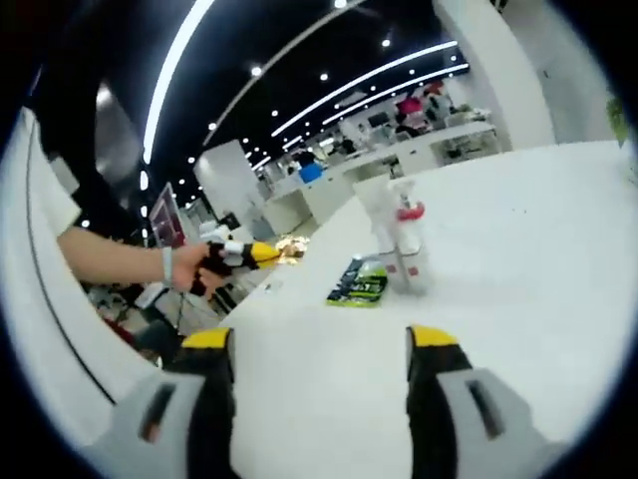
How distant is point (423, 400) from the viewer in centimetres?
5.7

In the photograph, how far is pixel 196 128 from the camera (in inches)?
119.51

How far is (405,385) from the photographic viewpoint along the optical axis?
0.18 meters

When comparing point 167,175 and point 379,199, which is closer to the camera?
point 379,199

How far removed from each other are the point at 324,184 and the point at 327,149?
3.15 m

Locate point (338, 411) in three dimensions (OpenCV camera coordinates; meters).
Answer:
(0.021, 0.204, 0.181)

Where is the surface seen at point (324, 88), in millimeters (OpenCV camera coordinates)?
(93, -3521, 4022)

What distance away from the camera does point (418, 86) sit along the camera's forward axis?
13.751 ft

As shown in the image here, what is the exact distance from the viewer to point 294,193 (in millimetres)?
3958

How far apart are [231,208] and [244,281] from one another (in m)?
2.86

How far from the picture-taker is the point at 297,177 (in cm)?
330.0

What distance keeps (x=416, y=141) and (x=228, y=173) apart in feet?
12.66

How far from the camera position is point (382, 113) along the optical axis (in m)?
4.66

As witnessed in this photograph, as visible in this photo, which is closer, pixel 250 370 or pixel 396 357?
pixel 396 357

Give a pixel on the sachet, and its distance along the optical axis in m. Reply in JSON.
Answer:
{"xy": [359, 285], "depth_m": 0.387}

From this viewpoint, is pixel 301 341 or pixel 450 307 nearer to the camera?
pixel 450 307

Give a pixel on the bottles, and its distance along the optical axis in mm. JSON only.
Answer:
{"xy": [399, 235], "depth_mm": 278}

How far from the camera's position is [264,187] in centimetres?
392.7

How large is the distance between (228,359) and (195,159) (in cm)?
541.6
